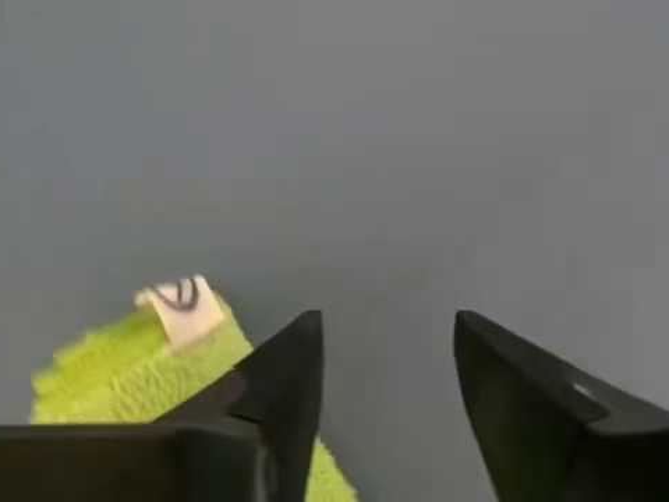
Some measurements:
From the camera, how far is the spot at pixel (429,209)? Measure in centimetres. ~15.1 centimetres
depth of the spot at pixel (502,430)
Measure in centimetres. ~7.9 centimetres
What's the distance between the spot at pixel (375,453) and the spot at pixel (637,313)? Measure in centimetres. ~11.2 centimetres
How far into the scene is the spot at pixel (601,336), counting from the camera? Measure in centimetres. ~16.2 centimetres
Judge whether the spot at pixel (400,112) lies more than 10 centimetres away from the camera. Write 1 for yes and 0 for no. 1
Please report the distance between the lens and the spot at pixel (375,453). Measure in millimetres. ~143 millimetres
